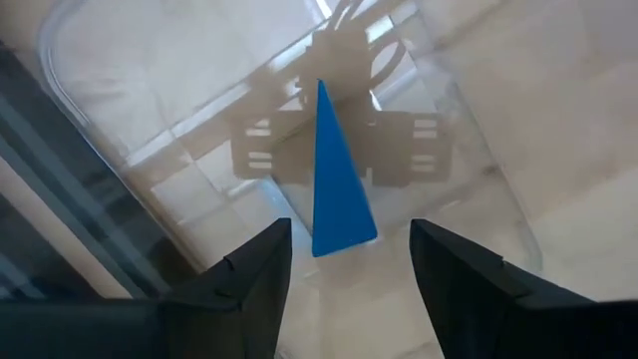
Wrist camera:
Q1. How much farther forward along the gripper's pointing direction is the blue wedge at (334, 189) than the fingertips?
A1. 10 millimetres

